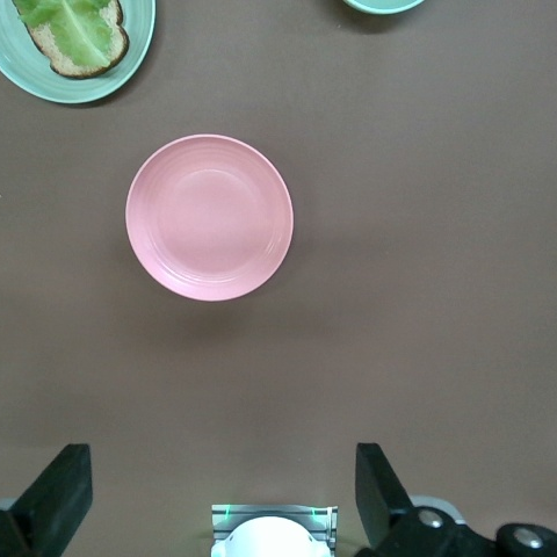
fingertip-to-pink plate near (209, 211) distance	419 mm
